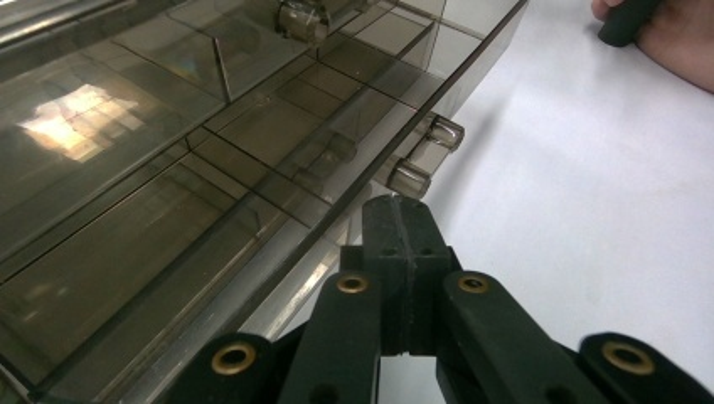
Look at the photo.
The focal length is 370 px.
<question>camera-to-point (674,330) minus camera-to-point (211,111)? (Unit: metres) A rough figure will do.</question>
<answer>0.06 m</answer>
<question>Guess how far point (450,182) is from the lens. (Unit: metres) A rough figure will do.</question>
<answer>0.18 m</answer>
<question>If I drew a straight line from point (211,111) to point (450,182), how long would it be? (Unit: metres) A rough figure will do.</question>
<answer>0.12 m</answer>
<question>Am I right that point (627,21) is closer to the camera than point (504,154), or not? Reply YES or NO.</question>
<answer>NO</answer>
<question>How far away does point (270,49) sit from the point where this was shot? (Unit: metres) A rough figure will do.</question>
<answer>0.10 m</answer>
